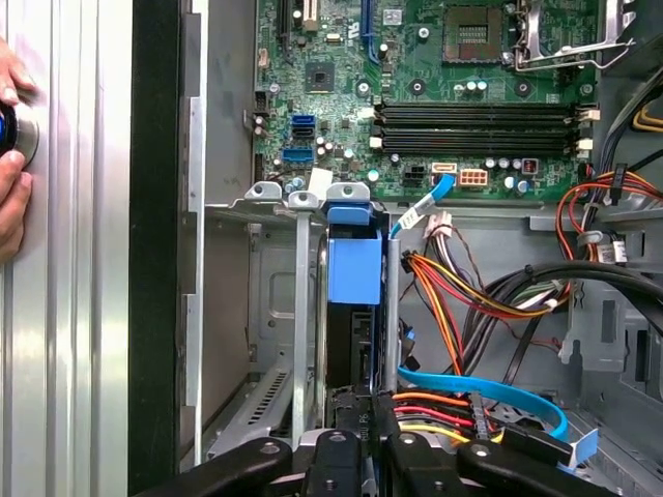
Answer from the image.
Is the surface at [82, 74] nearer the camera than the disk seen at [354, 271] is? no
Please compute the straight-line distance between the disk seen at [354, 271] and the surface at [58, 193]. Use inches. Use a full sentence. From the disk seen at [354, 271] to the surface at [58, 193] it is 11.9 in.
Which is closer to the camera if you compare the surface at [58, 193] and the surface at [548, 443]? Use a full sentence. Of the surface at [58, 193] and the surface at [548, 443], the one in front from the camera's view is the surface at [548, 443].
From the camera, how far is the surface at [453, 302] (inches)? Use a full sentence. The depth of the surface at [453, 302] is 12.0 in.
